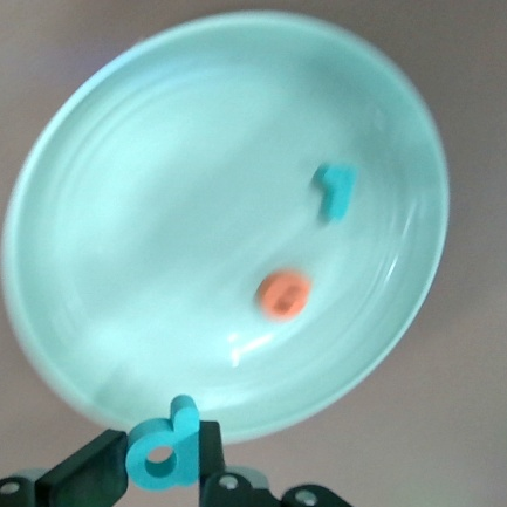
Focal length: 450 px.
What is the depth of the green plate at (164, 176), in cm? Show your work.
True span ≈ 18.6 cm
Opposite edges: (11, 199), (441, 249)
Span in the image = sqrt((441 - 11)^2 + (249 - 199)^2) = 433 px
Distance from the camera = focal length * true span / span in the image = 450 * 18.6 / 433 = 19.3 cm
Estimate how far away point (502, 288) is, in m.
0.26
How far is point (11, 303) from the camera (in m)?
0.21
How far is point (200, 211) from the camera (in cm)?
20.3
